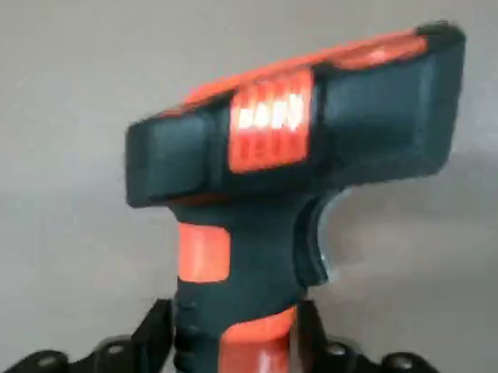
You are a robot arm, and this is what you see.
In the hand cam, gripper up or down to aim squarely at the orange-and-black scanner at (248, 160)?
Direction: up.
